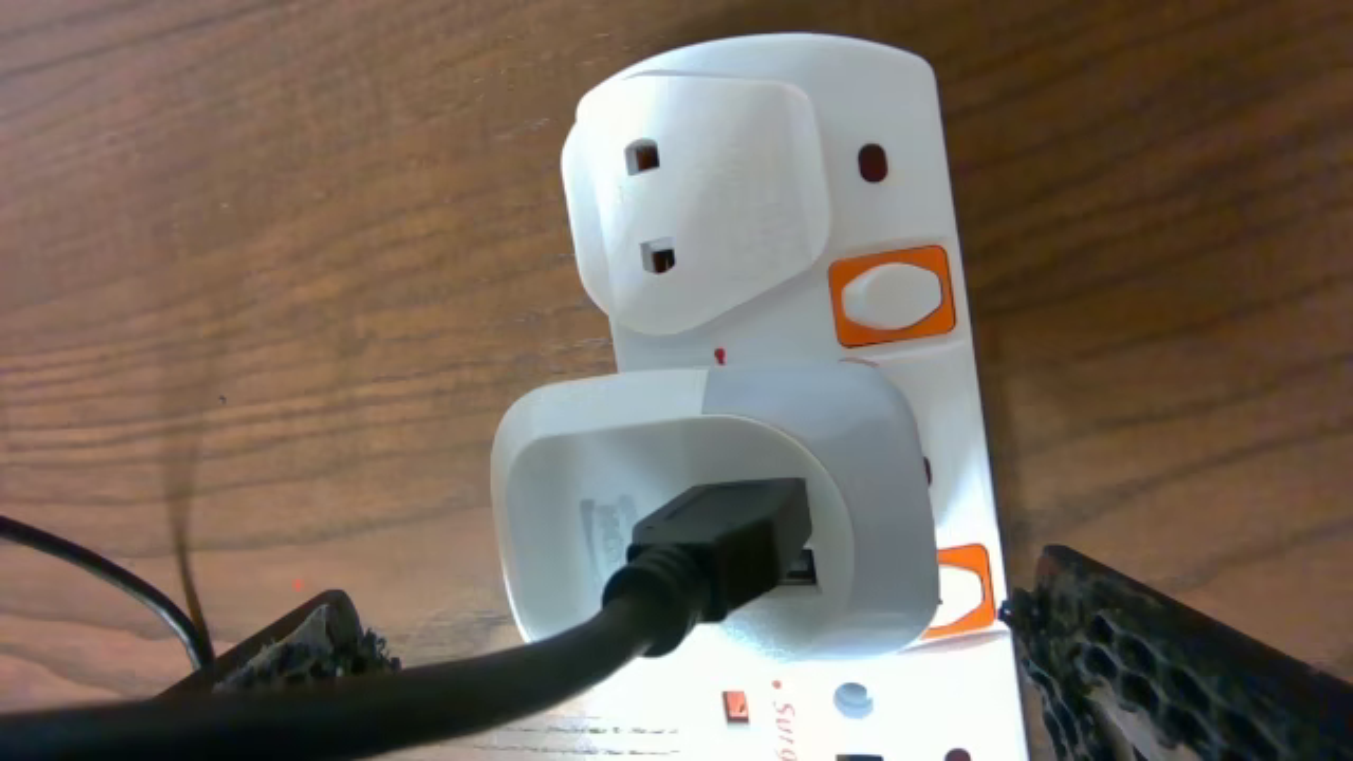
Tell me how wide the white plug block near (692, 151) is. 4.6 centimetres or so.
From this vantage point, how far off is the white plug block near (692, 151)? Roughly 12.4 centimetres from the viewpoint.
